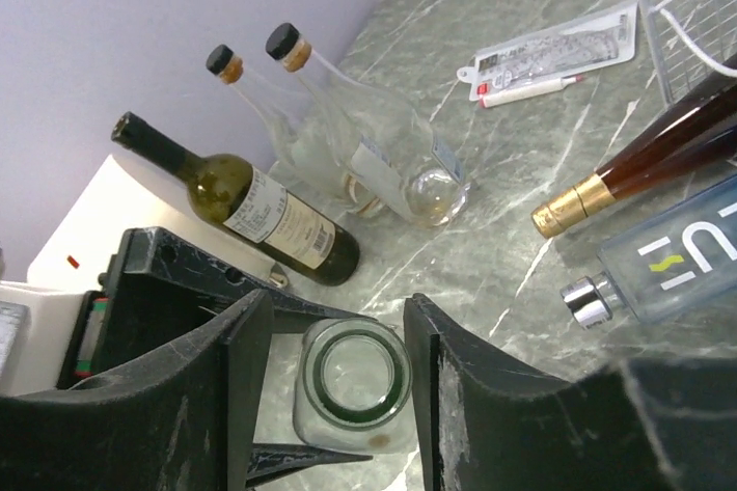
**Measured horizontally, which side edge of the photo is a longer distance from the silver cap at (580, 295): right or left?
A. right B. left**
B. left

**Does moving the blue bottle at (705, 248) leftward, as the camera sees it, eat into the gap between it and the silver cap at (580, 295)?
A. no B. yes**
B. yes

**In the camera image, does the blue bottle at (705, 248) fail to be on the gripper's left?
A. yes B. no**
A. yes

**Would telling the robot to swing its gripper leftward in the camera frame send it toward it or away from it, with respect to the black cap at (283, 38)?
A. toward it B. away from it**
A. toward it

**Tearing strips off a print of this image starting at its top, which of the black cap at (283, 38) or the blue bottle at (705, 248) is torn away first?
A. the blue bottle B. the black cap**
B. the black cap

